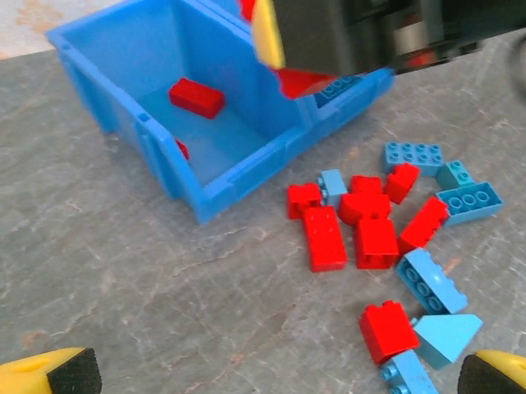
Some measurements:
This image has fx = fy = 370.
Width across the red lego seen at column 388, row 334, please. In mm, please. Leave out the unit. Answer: 40
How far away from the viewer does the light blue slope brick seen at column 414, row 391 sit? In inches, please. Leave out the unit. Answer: 11.0
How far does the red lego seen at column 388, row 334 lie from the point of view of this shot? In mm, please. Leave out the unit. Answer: 301
